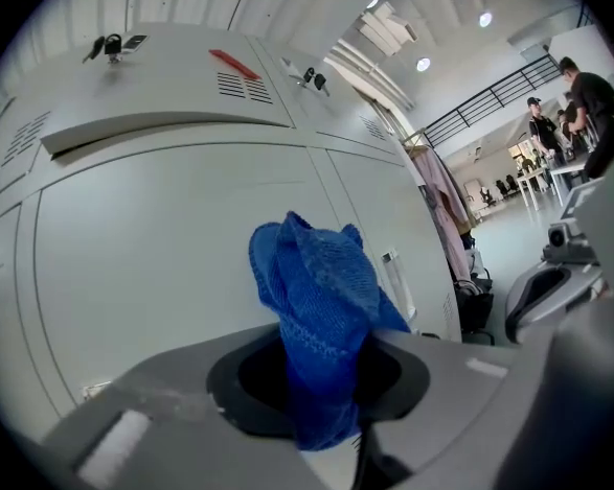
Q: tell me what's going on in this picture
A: a gripper holds a crumpled blue cloth in front of pale metal lockers, with a few people standing around tables in a bright room off to the right.
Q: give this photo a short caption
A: gripper with blue cloth by lockers
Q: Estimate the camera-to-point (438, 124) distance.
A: The z-distance from the camera to point (438, 124) is 122.4 inches.
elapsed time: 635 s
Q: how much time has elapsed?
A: 635 seconds have elapsed.
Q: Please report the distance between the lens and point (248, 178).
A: In camera coordinates, point (248, 178) has a depth of 4.6 inches.
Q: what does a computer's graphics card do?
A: it handles drawing images and video so they can be shown on the screen.
